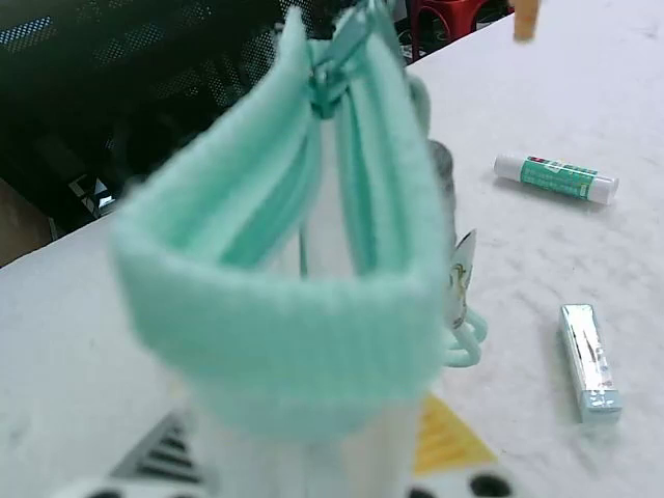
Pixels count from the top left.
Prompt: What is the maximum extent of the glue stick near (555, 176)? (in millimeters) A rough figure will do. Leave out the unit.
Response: 82

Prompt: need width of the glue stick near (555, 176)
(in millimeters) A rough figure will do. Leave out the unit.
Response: 19

